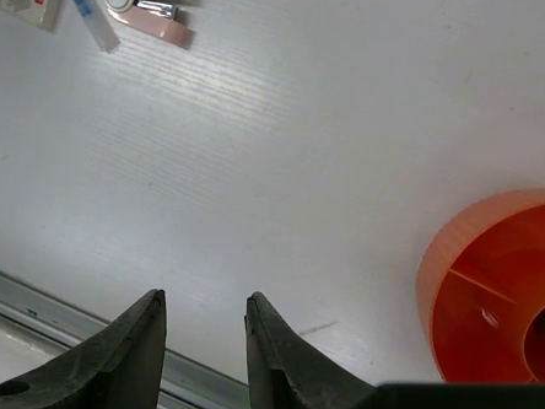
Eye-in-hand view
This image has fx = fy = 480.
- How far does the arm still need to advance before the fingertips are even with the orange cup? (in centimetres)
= 10.9
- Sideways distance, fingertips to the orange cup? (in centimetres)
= 19.6 right
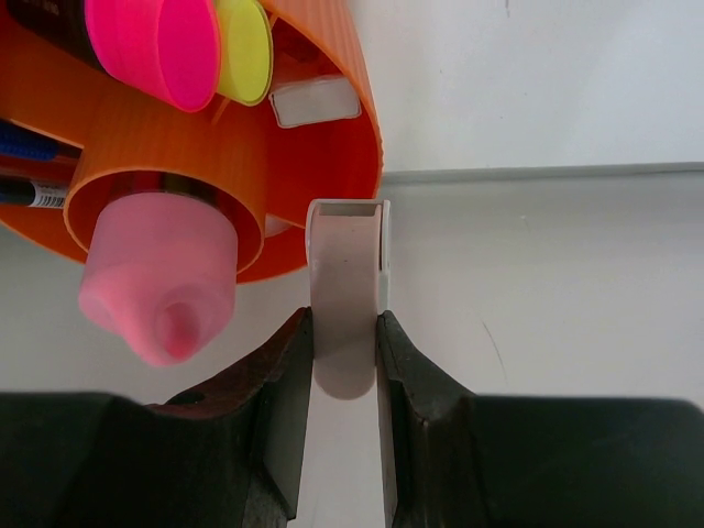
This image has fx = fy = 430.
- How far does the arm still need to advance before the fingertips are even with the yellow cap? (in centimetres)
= 3.0
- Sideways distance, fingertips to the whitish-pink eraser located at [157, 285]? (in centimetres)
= 4.7 left
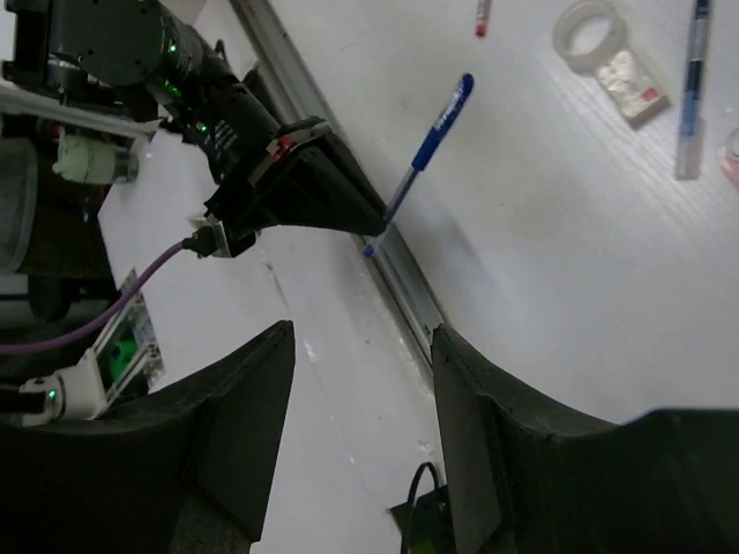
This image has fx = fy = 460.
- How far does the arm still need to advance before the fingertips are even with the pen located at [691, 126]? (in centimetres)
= 21.5
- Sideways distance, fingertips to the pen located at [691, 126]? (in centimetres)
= 23.3 right
